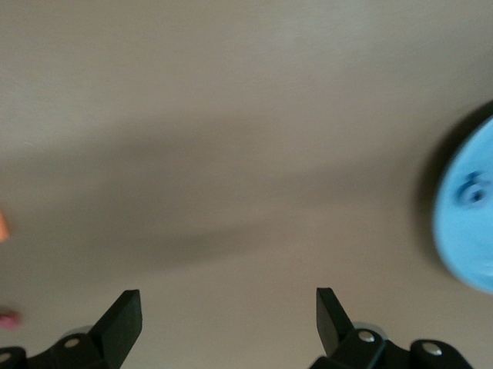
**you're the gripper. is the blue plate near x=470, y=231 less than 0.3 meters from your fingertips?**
Yes.

